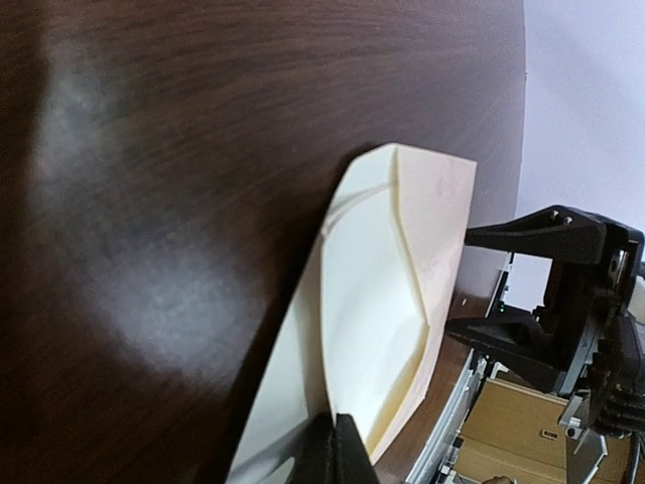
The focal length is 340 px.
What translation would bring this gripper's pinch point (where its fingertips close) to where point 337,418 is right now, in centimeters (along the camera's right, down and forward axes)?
(0.1, -0.6, -0.6)

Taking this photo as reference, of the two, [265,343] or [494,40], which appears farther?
[494,40]

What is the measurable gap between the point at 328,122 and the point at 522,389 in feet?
10.50

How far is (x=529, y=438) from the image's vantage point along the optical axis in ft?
6.90

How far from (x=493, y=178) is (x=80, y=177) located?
11.04 inches

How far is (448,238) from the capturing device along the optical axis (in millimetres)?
155

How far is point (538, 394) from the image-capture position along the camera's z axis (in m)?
2.39

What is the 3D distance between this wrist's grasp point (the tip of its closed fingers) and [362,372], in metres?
0.02

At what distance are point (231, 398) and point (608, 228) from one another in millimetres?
196

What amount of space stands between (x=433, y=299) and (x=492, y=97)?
0.510ft

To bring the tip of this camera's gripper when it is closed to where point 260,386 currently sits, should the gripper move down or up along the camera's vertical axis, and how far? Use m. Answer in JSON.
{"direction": "up", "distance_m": 0.025}

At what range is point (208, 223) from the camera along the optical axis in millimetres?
49

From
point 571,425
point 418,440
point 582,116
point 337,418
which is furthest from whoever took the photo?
point 571,425

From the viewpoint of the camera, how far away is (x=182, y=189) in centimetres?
4.4

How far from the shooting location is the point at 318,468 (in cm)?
6.5

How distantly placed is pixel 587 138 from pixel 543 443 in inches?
103.38

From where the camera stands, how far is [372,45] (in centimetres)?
7.3

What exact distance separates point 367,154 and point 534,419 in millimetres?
3043

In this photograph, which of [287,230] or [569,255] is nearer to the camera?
[287,230]

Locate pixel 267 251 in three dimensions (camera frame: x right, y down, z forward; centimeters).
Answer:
(-1.2, 0.0, 6.2)

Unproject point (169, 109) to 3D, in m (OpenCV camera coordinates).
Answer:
(-0.021, -0.019, 0.039)

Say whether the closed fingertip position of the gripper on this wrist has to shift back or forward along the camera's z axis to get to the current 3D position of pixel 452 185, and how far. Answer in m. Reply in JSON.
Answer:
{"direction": "forward", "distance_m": 0.047}

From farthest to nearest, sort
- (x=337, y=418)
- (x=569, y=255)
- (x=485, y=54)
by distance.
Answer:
(x=485, y=54) > (x=569, y=255) > (x=337, y=418)

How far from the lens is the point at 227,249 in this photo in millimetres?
54

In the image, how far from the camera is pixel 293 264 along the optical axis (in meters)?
0.07

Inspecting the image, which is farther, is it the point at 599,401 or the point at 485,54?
the point at 485,54

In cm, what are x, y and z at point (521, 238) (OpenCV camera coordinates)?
(10.0, -0.7, 15.8)
